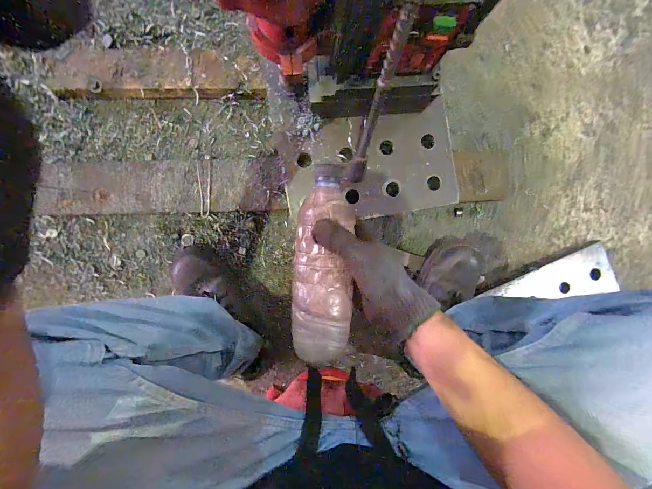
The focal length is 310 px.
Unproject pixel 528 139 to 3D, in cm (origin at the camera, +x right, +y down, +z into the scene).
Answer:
(43.8, -22.7, 66.0)

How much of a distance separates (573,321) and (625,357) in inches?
1.74

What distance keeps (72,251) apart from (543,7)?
108.1 centimetres

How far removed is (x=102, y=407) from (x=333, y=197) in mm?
268

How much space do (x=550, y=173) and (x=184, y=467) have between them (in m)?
0.814

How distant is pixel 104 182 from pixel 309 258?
1.546 ft

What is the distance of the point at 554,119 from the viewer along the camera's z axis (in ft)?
2.192

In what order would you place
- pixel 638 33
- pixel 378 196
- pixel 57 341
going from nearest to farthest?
pixel 57 341 < pixel 378 196 < pixel 638 33

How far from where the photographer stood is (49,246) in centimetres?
57.6

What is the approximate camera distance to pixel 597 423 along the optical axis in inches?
10.61

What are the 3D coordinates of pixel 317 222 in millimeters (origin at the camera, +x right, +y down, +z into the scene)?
(-9, -23, 321)

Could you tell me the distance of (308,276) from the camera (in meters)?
0.337

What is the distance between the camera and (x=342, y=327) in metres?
0.349

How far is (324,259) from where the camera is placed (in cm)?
33.1

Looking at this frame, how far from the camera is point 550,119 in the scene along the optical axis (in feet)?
2.188

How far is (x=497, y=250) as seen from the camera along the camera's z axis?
660mm

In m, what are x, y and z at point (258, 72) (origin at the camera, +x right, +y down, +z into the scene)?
(-0.123, -0.315, 0.558)

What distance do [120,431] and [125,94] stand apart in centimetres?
56.3

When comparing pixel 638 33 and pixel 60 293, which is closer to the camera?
pixel 60 293

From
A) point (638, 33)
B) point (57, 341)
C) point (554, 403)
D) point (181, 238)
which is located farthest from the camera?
point (638, 33)

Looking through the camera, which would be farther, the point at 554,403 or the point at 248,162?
the point at 248,162

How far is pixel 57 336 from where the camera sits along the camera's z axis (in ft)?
0.757

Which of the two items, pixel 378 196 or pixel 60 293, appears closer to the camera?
pixel 378 196
